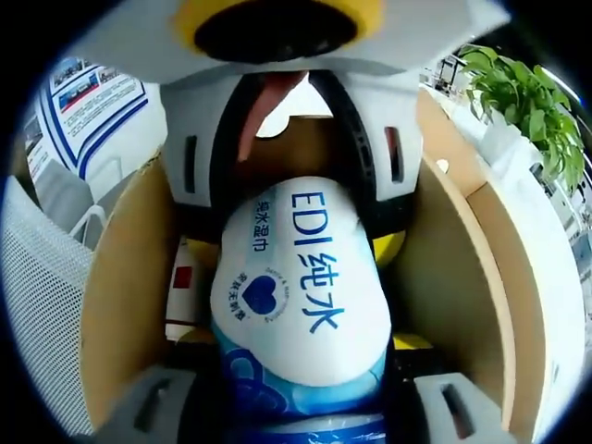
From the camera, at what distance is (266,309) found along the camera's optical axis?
71mm

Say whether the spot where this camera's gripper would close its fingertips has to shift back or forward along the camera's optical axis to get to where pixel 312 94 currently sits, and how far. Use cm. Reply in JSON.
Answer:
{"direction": "forward", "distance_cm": 22.7}

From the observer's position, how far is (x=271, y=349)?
63 mm

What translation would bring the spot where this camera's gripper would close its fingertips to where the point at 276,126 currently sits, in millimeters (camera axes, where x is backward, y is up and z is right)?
(-136, 230, -55)

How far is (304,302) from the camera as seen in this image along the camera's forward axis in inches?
2.78

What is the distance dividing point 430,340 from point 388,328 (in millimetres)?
33

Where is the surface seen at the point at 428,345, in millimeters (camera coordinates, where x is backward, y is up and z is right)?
(-71, -52, 61)

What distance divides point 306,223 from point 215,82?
2.81 inches

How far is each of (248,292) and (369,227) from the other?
6.5 centimetres

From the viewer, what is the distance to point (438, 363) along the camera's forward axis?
55 millimetres

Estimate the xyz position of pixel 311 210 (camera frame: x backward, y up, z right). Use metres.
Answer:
(-0.093, 0.014, 0.003)

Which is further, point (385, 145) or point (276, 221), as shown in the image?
point (276, 221)

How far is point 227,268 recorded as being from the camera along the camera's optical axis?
83mm

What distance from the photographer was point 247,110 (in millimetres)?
69

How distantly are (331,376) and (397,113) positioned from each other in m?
0.10

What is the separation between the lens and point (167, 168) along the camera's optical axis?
0.07 metres

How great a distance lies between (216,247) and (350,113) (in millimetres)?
91

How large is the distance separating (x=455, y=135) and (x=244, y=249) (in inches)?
6.82

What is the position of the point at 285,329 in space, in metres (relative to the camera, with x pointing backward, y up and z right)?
(-0.066, -0.033, -0.007)

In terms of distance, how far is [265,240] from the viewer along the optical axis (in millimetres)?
87

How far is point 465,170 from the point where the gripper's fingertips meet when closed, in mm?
188

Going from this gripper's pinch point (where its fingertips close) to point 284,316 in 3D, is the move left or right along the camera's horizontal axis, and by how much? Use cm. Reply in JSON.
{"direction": "left", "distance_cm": 1.9}

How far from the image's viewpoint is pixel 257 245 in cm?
8.6

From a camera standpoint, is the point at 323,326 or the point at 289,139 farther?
the point at 289,139
